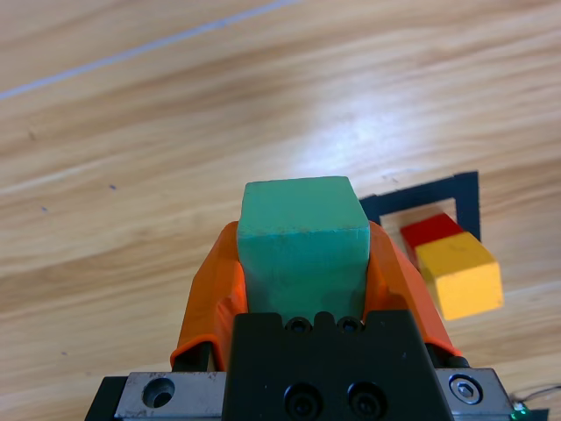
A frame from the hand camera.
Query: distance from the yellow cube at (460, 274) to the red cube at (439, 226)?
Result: 63mm
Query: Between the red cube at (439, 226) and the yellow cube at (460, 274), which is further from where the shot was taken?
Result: the red cube
